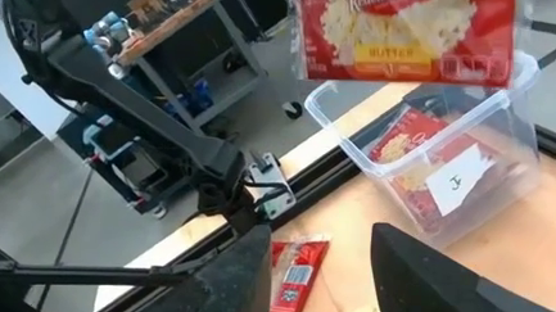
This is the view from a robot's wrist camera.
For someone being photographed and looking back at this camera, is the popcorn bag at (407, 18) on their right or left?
left
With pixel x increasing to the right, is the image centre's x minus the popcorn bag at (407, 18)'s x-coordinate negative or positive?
negative
